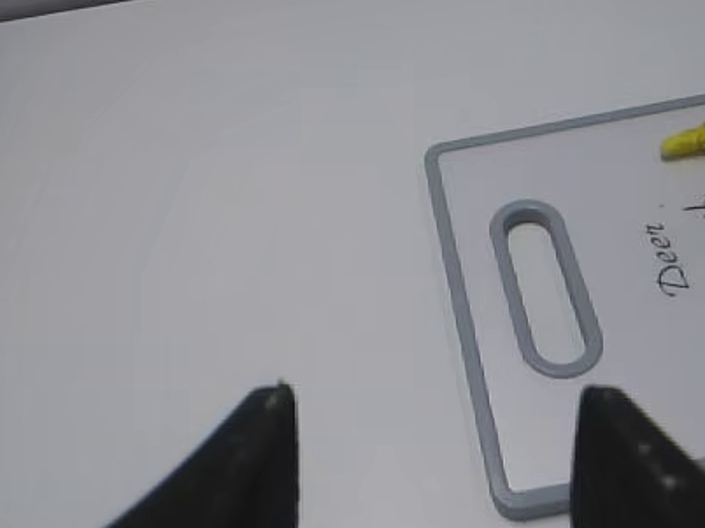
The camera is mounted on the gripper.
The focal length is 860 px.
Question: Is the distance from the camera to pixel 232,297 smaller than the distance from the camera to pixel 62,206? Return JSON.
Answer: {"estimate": true}

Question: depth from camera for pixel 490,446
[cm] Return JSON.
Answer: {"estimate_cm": 38.6}

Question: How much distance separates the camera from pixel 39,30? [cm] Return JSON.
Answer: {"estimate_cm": 68.3}

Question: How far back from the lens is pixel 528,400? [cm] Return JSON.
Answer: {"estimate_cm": 39.7}

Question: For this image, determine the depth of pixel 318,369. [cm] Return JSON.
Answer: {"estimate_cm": 43.7}

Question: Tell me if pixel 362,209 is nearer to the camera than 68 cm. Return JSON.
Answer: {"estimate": true}

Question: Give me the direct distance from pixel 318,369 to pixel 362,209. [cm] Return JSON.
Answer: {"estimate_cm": 10.6}

